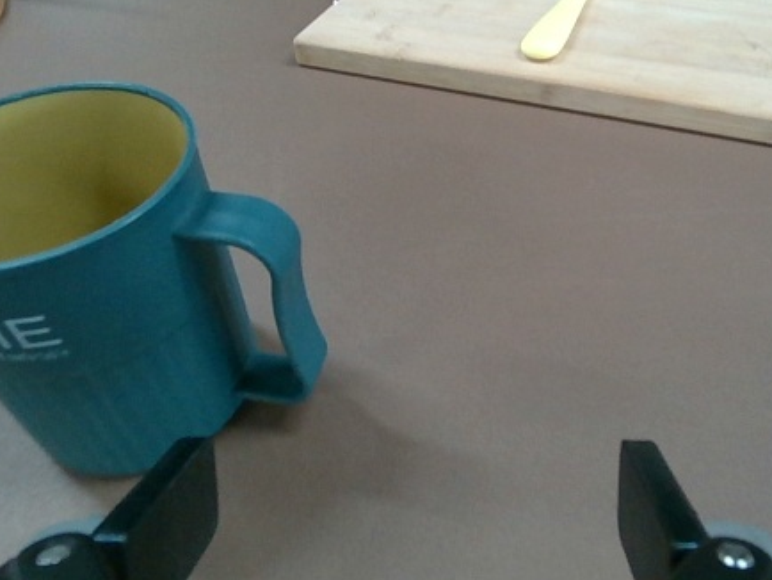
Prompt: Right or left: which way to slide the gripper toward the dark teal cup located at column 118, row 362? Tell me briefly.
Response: Looks like left.

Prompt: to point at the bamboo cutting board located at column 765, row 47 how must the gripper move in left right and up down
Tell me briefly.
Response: That's 17.9 cm right and 13.8 cm up.

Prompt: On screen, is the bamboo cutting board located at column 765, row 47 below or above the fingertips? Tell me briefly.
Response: The bamboo cutting board located at column 765, row 47 appears above the fingertips in the photo.

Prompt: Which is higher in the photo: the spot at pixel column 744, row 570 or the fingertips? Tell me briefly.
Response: The fingertips are higher in the photo.

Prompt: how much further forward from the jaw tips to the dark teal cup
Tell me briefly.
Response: I'd say 2.2 cm.

